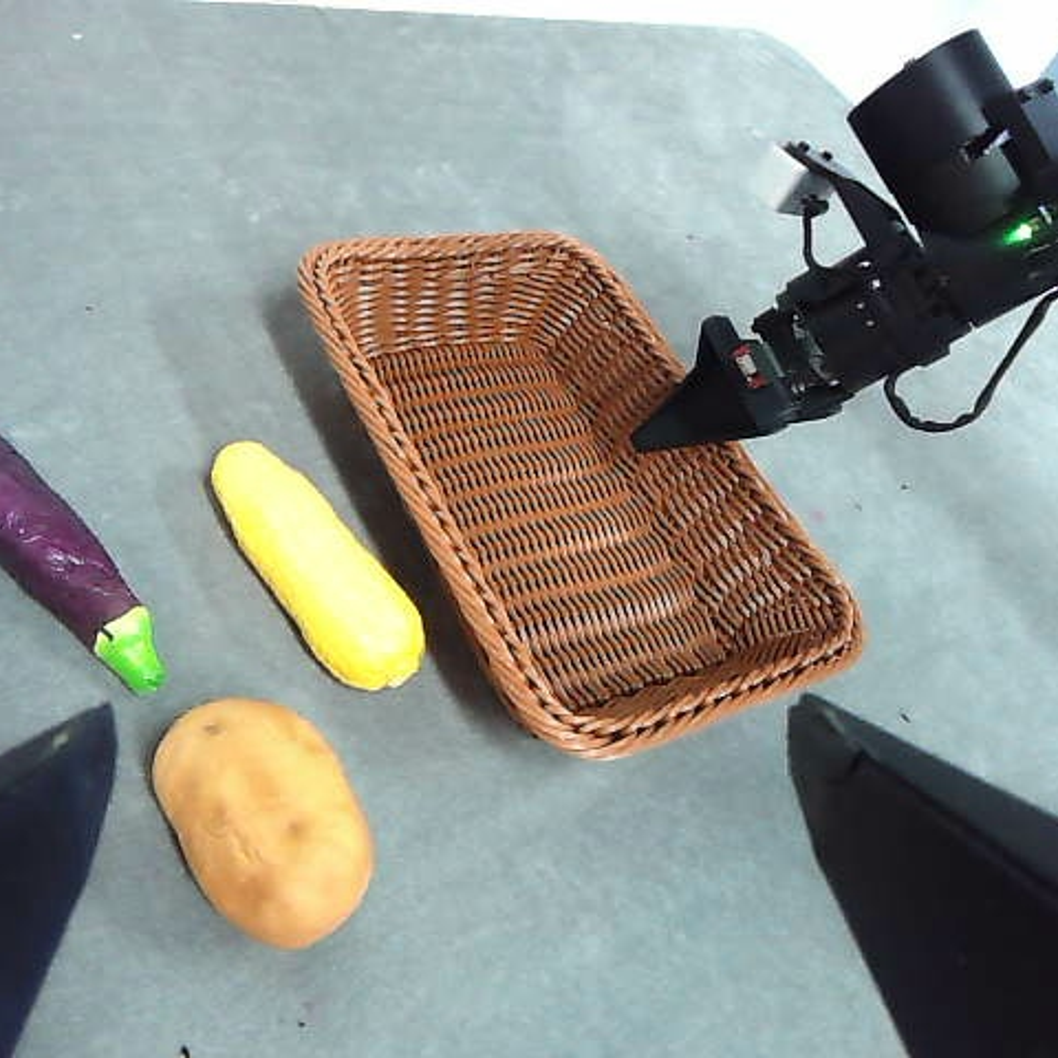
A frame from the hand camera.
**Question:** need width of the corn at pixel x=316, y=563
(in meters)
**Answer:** I'd estimate 0.045 meters.

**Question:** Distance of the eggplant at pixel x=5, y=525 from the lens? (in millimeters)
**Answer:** Maybe 388 millimeters.

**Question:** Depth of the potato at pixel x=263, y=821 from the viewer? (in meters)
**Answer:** 0.330 meters.

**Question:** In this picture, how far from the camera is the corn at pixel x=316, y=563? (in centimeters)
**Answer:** Approximately 42.2 centimeters.

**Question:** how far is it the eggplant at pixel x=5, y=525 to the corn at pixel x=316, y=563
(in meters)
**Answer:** Close to 0.121 meters.

